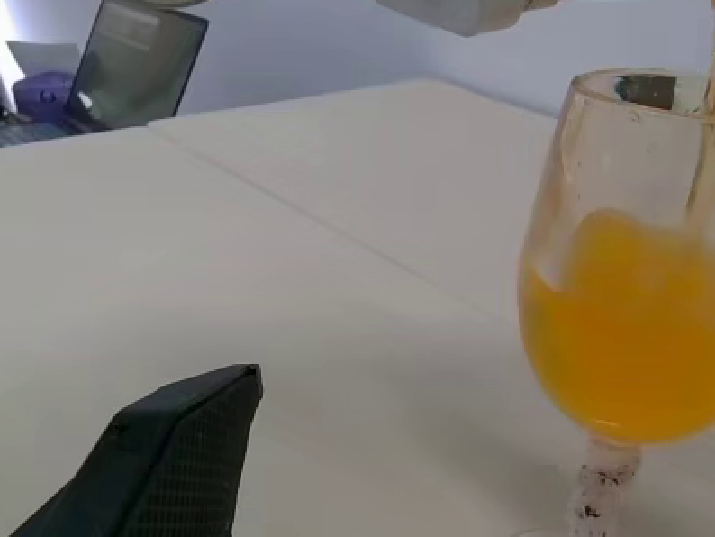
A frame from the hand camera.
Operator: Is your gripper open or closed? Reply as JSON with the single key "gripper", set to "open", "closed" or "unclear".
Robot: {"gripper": "unclear"}
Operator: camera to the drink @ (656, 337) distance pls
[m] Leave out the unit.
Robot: 0.153
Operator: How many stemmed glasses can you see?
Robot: There is one stemmed glass.
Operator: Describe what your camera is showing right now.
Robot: A stemmed glass partly filled with orange liquid is at the right over a white tabletop, with a dark gripper finger at the lower left and an open laptop in the background.
